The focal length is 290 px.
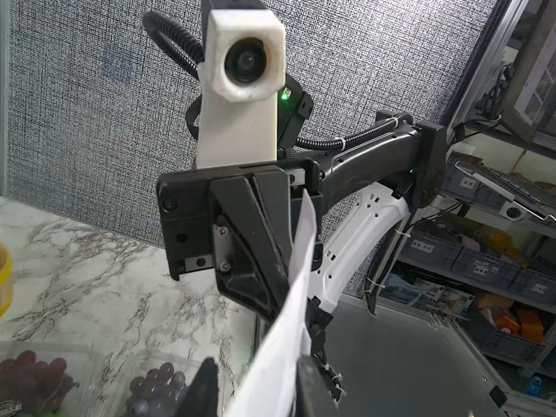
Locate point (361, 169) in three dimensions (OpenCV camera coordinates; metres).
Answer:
(0.093, -0.042, 0.344)

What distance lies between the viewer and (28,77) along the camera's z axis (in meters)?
0.602

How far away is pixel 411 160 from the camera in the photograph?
399 mm

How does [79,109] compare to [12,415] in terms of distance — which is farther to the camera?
[79,109]

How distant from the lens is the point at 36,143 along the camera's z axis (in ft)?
2.130

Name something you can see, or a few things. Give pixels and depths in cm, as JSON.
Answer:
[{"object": "red-green grape box", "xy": [12, 390], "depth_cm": 26.3}]

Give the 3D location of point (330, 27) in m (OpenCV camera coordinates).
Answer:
(0.105, -0.347, 0.606)

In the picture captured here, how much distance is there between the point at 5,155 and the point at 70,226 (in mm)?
257

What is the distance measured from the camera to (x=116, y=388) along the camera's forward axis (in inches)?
14.36

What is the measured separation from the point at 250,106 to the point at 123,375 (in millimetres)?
406

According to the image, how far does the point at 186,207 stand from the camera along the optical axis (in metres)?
0.146

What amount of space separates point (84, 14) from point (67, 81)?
139 mm

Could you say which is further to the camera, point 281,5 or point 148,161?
point 148,161

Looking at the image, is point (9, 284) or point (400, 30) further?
point (400, 30)

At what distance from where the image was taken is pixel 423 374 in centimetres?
63.4

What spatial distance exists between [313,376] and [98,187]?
77.2 cm

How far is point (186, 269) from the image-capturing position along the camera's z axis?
0.159m

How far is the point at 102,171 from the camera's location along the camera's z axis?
26.86 inches
